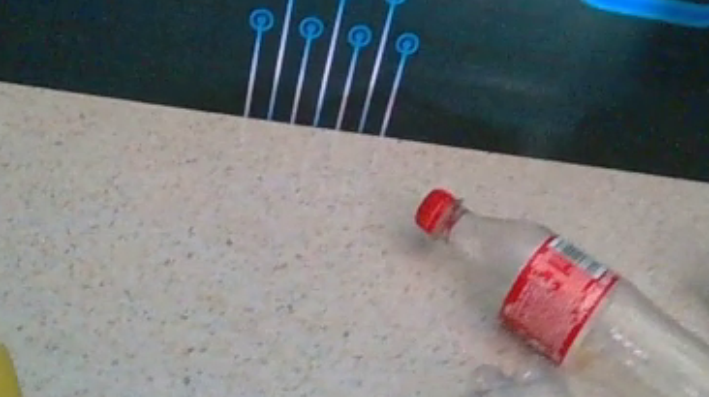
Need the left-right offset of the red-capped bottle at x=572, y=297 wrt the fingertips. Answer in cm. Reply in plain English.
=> Looks like 11.4cm right.
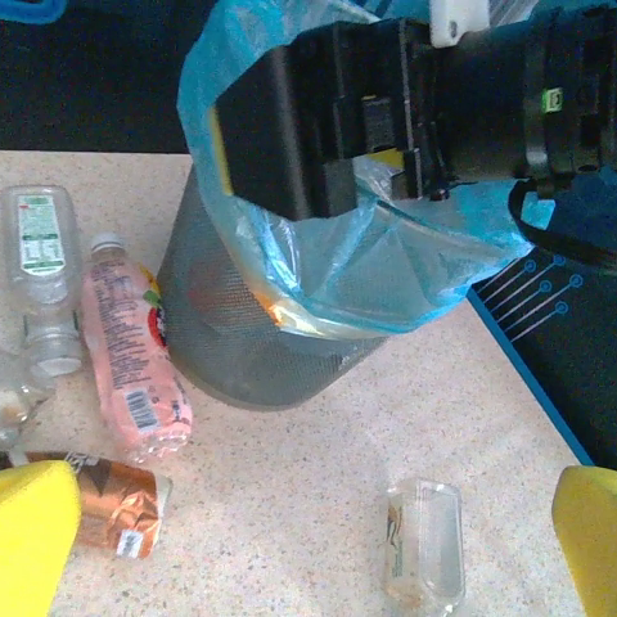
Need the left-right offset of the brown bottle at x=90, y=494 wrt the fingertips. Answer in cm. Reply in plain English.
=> Looks like 14.6cm left.
